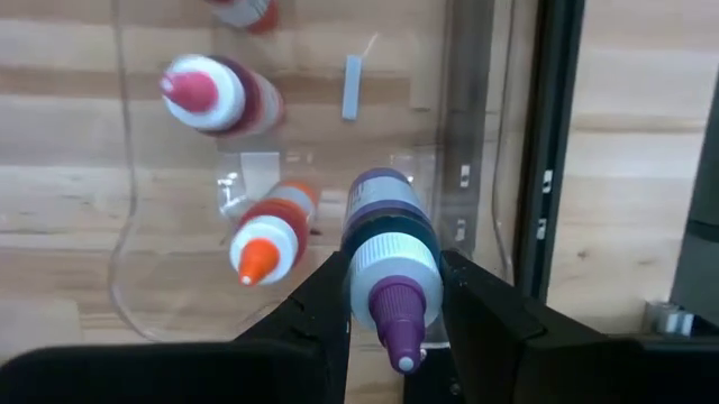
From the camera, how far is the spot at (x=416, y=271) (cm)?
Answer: 9.3 cm
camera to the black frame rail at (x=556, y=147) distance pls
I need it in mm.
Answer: 236 mm
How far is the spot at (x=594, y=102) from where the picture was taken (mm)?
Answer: 249 mm
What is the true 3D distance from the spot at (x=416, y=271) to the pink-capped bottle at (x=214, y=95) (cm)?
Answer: 10.2 cm
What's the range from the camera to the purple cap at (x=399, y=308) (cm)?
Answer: 8.4 cm
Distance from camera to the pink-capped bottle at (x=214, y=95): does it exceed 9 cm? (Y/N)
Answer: Y
